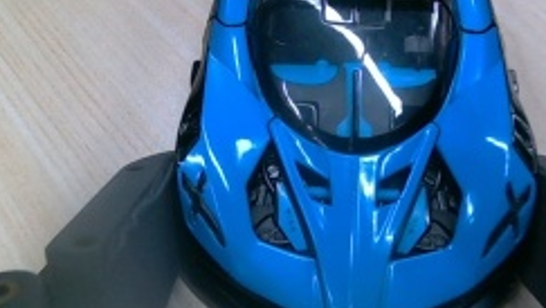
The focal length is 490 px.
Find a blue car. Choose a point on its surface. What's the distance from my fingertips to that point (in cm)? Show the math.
Where the fingertips would meet: pixel (341, 183), depth ≈ 11.2 cm
Blue car: pixel (358, 162), depth ≈ 7.8 cm
Forward = object depth - fingertip depth = 7.8 - 11.2 = -3.4 cm
Right of the fingertips ≈ 0.0 cm
Down from the fingertips ≈ -0.5 cm
Total distance = √(forward² + right² + down²) = √((-3.4)² + 0.0² + (-0.5)²) = 3.4 cm
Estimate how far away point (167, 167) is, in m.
0.08
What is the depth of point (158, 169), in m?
0.08
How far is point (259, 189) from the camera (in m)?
0.08
